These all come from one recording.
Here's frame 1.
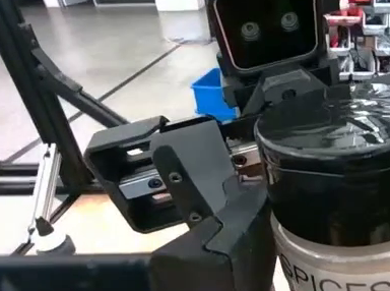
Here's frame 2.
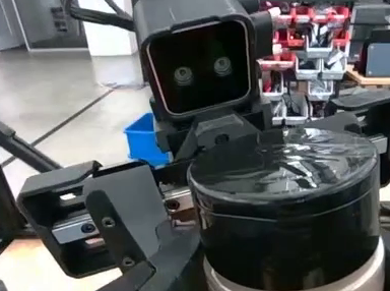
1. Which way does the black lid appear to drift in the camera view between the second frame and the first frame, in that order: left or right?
right
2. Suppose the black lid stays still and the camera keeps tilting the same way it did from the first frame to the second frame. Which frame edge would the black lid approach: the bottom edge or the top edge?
the bottom edge
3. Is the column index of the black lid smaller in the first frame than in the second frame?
no
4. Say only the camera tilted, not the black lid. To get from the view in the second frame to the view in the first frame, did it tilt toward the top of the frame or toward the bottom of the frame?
toward the bottom of the frame
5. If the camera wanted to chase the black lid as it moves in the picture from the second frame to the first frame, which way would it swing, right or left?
right
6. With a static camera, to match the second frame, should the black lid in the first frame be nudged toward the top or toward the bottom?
toward the bottom
